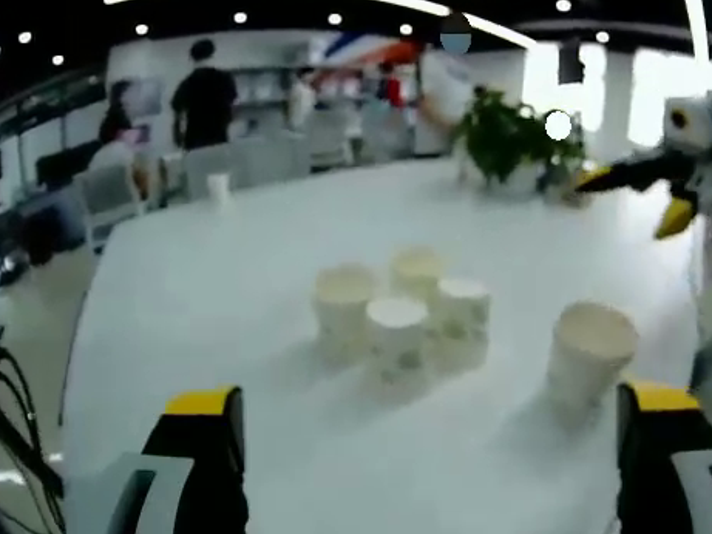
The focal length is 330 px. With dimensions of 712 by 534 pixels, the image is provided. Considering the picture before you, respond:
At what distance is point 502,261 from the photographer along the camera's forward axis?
19.72 inches

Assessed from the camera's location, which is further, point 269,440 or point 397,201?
point 397,201

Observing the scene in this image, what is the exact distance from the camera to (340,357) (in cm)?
32.8

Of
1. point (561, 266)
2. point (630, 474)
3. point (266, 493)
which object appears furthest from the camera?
point (561, 266)

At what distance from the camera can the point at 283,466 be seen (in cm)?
22.3

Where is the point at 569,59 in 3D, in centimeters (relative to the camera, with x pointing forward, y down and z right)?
(152.3, -139.8, 135.2)

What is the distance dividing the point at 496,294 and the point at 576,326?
213mm

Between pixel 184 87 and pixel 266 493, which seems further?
pixel 184 87

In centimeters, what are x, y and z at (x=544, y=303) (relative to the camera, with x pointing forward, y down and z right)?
(38.5, 5.2, 24.7)

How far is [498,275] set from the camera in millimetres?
463

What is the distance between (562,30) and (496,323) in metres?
5.738

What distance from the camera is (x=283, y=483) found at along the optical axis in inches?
8.23

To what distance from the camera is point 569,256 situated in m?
0.495

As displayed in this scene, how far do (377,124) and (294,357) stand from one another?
10.109 ft

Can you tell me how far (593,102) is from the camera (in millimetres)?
3654

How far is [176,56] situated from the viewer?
11.089ft

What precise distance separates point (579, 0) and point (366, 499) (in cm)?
506.0

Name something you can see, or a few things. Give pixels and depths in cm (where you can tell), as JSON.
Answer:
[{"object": "black cable", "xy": [3, 420]}, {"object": "small cup", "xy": [218, 187], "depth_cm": 86.0}, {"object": "single larger cup", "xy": [589, 352], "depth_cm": 17.8}, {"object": "potted plant", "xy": [511, 133], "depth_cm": 70.0}, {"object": "white table", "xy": [233, 287], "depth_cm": 48.0}]
